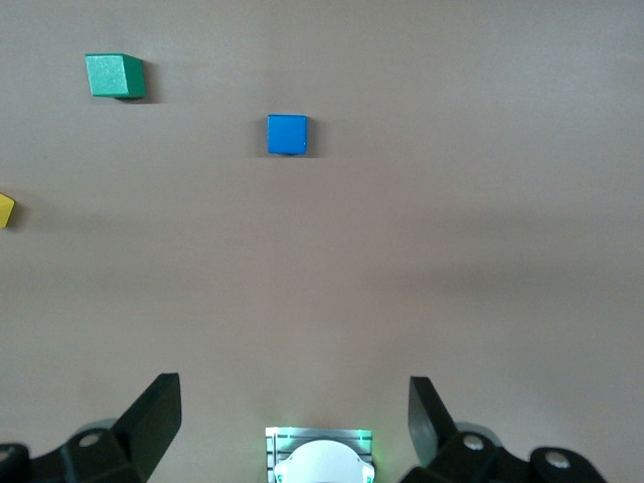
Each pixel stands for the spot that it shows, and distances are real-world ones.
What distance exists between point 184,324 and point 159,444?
55.3 centimetres

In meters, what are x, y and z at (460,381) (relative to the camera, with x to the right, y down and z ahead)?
(0.237, 0.242, 0.677)

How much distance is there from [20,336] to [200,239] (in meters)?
0.374

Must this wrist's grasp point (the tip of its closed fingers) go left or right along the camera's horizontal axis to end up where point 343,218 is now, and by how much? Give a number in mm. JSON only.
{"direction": "right", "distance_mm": 39}

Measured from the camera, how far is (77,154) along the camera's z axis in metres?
0.569

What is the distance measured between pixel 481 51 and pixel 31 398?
939 millimetres

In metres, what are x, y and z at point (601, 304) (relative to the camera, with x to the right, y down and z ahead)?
(0.450, 0.099, 0.628)

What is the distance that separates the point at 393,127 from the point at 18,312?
682 mm

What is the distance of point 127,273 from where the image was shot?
625 millimetres

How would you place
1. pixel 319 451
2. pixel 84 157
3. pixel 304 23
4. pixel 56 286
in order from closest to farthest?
pixel 304 23 → pixel 84 157 → pixel 56 286 → pixel 319 451

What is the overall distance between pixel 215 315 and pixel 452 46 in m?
0.535

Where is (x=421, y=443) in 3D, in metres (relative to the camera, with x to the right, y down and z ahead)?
(0.032, 0.066, 0.128)

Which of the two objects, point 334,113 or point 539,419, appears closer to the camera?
point 334,113

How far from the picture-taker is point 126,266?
62.1 cm

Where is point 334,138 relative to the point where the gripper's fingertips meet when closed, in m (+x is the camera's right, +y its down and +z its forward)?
(0.025, -0.210, 0.393)

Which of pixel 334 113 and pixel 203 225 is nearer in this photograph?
pixel 334 113

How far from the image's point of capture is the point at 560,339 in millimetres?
649

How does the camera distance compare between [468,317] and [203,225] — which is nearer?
[203,225]

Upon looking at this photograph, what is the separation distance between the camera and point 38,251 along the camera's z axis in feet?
2.020

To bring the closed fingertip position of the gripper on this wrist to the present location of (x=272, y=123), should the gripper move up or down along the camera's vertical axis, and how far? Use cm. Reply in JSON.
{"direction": "up", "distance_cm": 21.7}

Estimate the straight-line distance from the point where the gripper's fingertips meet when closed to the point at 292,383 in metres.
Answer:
0.555

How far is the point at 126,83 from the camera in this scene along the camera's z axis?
1.614 ft

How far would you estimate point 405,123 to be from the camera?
54.9 cm

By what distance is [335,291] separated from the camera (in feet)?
2.062

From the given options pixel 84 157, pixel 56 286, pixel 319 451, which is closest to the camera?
pixel 84 157

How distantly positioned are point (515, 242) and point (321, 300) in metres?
0.317

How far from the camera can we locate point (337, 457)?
0.680 m
